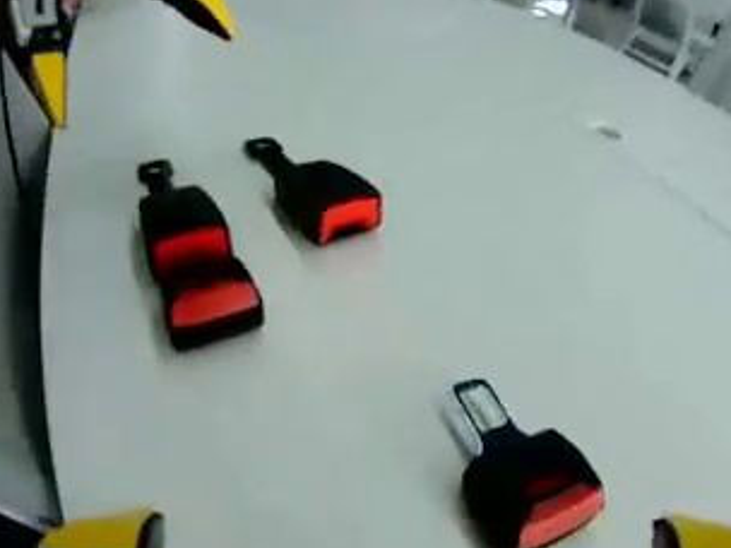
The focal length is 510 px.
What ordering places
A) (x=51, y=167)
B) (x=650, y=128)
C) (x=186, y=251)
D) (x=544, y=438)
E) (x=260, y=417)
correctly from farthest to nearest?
(x=650, y=128)
(x=51, y=167)
(x=186, y=251)
(x=260, y=417)
(x=544, y=438)

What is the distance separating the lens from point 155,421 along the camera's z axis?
0.709 feet

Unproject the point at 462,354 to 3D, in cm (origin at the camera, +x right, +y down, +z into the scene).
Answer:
(5.3, 4.4, 27.1)

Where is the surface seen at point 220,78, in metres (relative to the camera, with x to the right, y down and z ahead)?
(-0.174, -0.235, 0.561)

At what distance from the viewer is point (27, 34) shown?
24.3 centimetres

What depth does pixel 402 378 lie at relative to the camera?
0.832 feet

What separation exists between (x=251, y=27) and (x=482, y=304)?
2.232 feet

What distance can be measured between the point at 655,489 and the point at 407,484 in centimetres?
13.0

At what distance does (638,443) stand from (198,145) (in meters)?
0.403

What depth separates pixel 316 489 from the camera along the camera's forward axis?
0.664ft

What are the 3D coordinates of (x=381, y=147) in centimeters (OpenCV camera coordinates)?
(1.4, -11.4, 44.8)

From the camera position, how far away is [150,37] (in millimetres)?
706

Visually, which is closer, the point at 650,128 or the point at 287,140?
the point at 287,140

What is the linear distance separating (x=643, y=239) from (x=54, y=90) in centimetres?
45.8

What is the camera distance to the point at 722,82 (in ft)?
2.815

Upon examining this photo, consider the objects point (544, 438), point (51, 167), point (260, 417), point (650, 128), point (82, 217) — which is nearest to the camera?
point (544, 438)

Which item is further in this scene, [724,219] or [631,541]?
[724,219]

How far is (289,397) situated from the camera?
0.238m

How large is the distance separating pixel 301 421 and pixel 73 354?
0.130m

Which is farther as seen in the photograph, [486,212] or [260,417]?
[486,212]

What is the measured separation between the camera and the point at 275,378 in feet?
0.804

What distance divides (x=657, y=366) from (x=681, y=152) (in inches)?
18.17

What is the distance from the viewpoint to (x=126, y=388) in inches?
8.98
